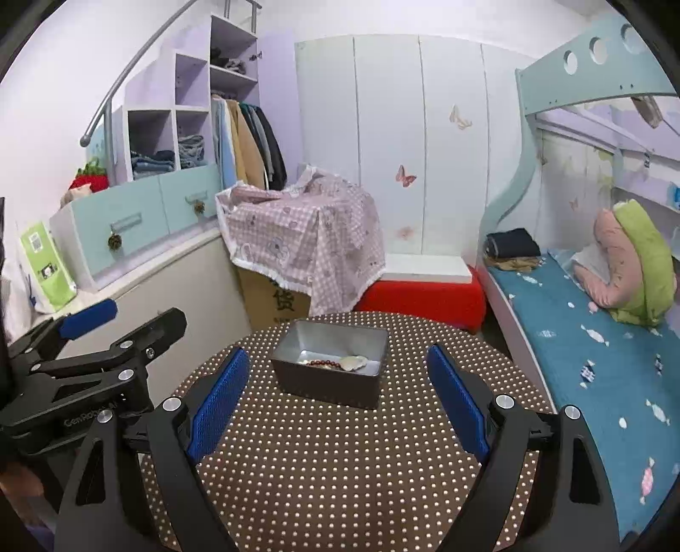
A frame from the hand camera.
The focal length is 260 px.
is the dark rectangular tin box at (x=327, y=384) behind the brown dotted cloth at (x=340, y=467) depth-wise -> yes
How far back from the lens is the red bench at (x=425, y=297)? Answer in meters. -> Approximately 1.383 meters.
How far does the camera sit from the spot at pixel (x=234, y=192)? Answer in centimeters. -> Somewhere near 101.0 centimeters.
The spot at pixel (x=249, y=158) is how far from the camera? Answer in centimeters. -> Its depth is about 116.6 centimeters.
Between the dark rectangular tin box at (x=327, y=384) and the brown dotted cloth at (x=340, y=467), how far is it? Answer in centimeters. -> The distance is about 10.8 centimeters.
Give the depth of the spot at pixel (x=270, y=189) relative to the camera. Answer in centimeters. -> I'd say 141.9 centimeters.
